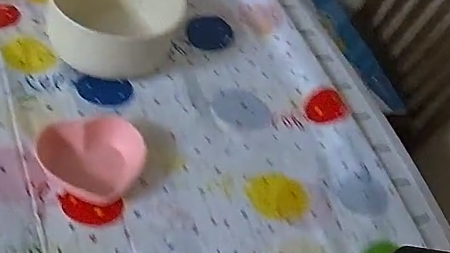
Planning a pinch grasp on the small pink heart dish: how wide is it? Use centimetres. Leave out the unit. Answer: 7.0
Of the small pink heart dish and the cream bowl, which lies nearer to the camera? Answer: small pink heart dish
